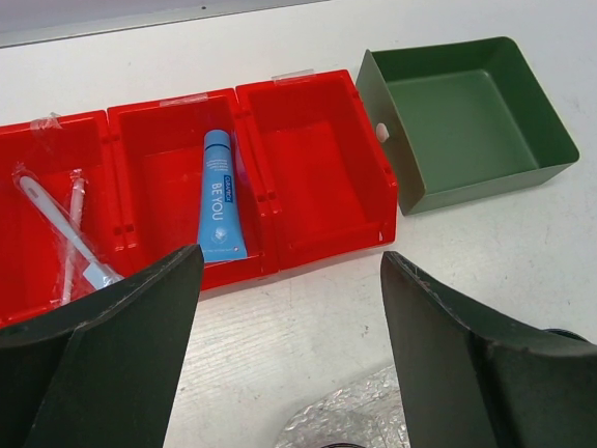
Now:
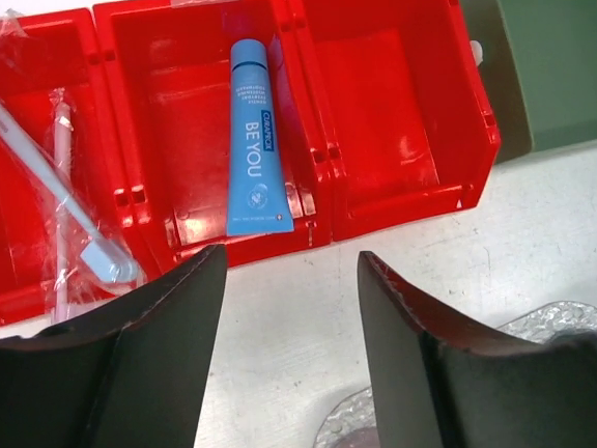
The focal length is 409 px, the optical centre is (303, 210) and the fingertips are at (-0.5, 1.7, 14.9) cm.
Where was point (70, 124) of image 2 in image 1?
[84, 191]
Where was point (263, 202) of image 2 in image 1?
[224, 238]
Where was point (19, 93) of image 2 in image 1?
[50, 173]
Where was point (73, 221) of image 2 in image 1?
[78, 254]
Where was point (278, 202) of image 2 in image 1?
[235, 238]
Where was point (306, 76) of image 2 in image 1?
[252, 147]
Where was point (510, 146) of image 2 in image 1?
[414, 196]
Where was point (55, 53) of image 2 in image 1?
[79, 142]
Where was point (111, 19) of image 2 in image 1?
[118, 116]
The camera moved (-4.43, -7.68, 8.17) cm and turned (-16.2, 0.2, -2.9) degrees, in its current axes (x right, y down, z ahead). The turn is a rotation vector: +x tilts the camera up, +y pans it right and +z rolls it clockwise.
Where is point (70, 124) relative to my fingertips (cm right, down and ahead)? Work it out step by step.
In image 1: (84, 191)
Lens distortion: small
Corrected for the turn = (84, 191) rotated by (16.2, -0.2, 2.9) degrees = (73, 58)
Shift in y = 58 - 124 = -66 px
Pixels from centre = 58 - 210 = -152 px
Depth = (focal length * move down - pixels from centre * move ahead) / shift = (409 * (-7.68) - (-152) * 8.17) / (-66) = (-3141.12 - (-1241.84)) / (-66) = -1899.28 / (-66) = 28.8 cm
Right of the camera ~ -16.6 cm
Down from the camera ~ -6.1 cm
From the fingertips = (right, down, depth) - fingertips = (-16.6, -6.1, 28.8) - (-0.5, 1.7, 14.9) = (-16.1, -7.8, 13.9) cm
Between the fingers? no
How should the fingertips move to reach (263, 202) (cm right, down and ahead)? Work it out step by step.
In image 1: (224, 238)
Lens distortion: small
Corrected for the turn = (224, 238) rotated by (16.2, -0.2, 2.9) degrees = (222, 117)
Shift in y = 117 - 202 = -85 px
Pixels from centre = 117 - 210 = -93 px
Depth = (focal length * move down - pixels from centre * move ahead) / shift = (409 * (-7.68) - (-93) * 8.17) / (-85) = (-3141.12 - (-759.81)) / (-85) = -2381.31 / (-85) = 28.0 cm
Right of the camera = (x - centre x) * depth / focal length = (263 - 303) * 28.0 / 409 = -2.7 cm
Down from the camera = (y - centre y) * depth / focal length = (202 - 210) * 28.0 / 409 = -0.5 cm
From the fingertips = (right, down, depth) - fingertips = (-2.7, -0.5, 28.0) - (-0.5, 1.7, 14.9) = (-2.2, -2.2, 13.1) cm
Between the fingers? no
